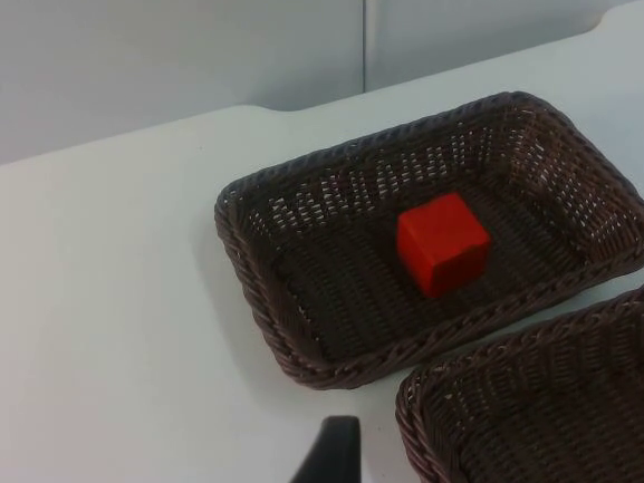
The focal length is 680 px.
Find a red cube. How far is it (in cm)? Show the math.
Position in the image: (442, 240)
Edge pixels: (424, 205), (464, 284)
Apparent size = √((464 − 424)² + (284 − 205)²) = 89 px
Real size ≈ 6.8 cm
Depth = focal length × real size ÷ apparent size = 680 × 6.8 ÷ 89 = 52.0 cm
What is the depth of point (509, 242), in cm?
55.3
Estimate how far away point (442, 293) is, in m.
0.516
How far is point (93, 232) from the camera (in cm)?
57.8
